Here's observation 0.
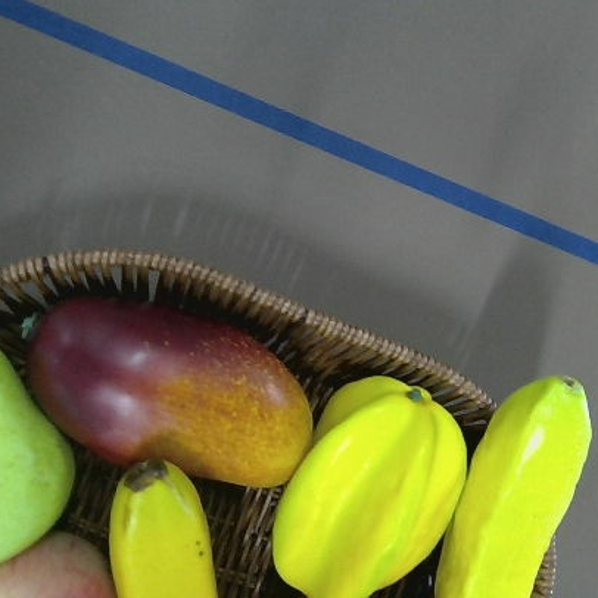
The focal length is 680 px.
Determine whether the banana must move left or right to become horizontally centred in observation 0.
right
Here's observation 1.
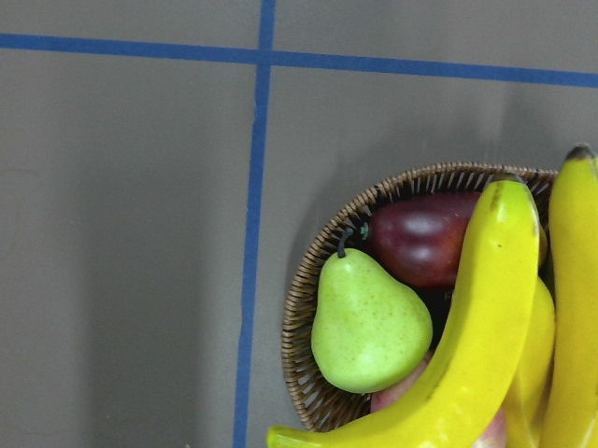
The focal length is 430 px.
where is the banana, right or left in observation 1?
right
